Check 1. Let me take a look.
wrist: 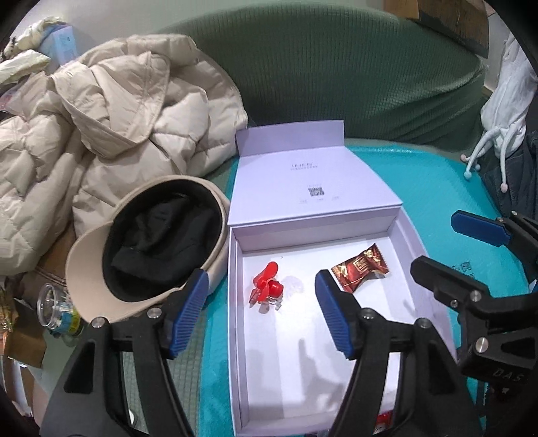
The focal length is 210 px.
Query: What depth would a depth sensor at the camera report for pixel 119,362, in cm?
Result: The photo places pixel 119,362 at a depth of 5.7 centimeters.
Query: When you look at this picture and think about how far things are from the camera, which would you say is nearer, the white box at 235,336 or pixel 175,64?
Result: Weighing the white box at 235,336 against pixel 175,64 for camera distance, the nearer is the white box at 235,336.
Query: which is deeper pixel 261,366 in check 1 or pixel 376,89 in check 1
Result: From the camera's viewpoint, the farther of pixel 261,366 in check 1 and pixel 376,89 in check 1 is pixel 376,89 in check 1.
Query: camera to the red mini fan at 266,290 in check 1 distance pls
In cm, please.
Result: In camera coordinates, the red mini fan at 266,290 in check 1 has a depth of 21.4 centimeters.
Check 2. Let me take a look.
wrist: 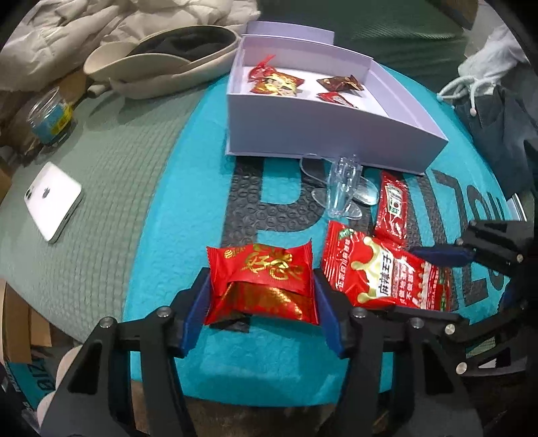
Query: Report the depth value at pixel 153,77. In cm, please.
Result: Seen from the camera, pixel 153,77 lies at a depth of 19.6 centimeters.
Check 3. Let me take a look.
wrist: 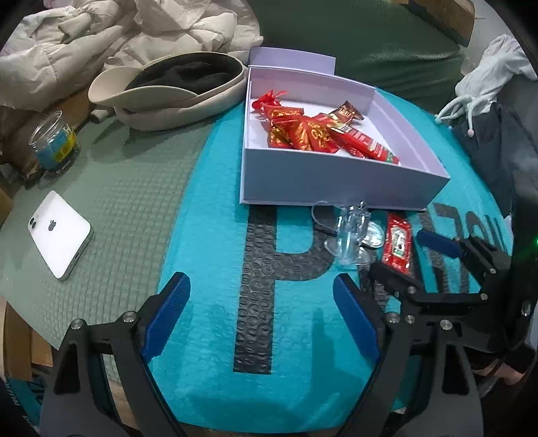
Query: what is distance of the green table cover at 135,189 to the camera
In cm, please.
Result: From the viewpoint of this photo, the green table cover at 135,189 is 18.8 centimeters away.
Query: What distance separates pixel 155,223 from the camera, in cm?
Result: Along the camera's viewing axis, pixel 155,223 is 16.8 centimeters out.
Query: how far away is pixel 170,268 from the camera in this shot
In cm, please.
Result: From the look of it, pixel 170,268 is 14.6 centimeters from the camera.
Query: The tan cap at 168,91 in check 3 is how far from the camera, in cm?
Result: From the look of it, the tan cap at 168,91 in check 3 is 19.4 centimeters from the camera.
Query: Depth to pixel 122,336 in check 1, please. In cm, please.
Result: The distance from the camera to pixel 122,336 in check 1 is 6.1 centimeters.
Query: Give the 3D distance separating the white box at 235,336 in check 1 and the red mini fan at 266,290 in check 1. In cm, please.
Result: The distance from the white box at 235,336 in check 1 to the red mini fan at 266,290 in check 1 is 6.1 centimeters.
